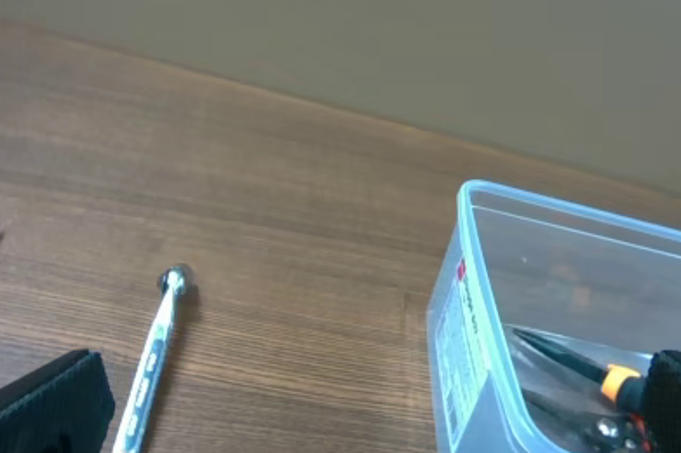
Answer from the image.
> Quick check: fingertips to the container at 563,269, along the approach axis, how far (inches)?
Roughly 9.1 inches.
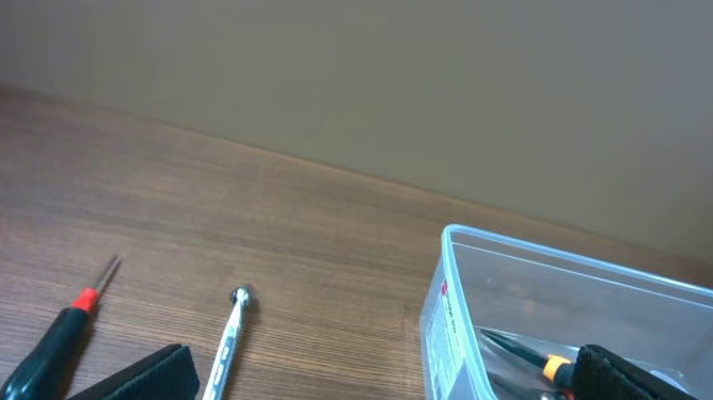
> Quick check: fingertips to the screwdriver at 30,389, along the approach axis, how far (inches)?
Roughly 3.2 inches.
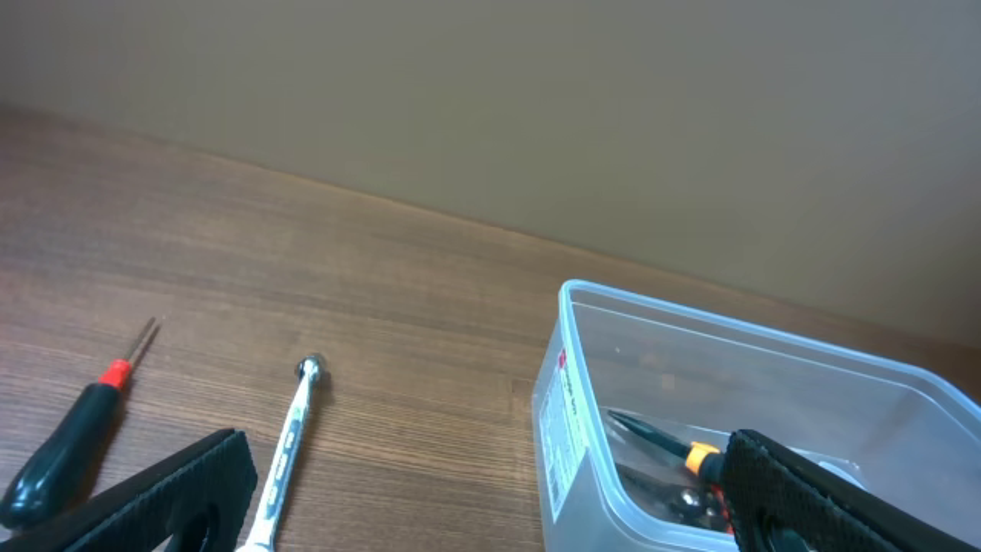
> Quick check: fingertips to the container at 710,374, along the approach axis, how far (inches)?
Roughly 9.2 inches.
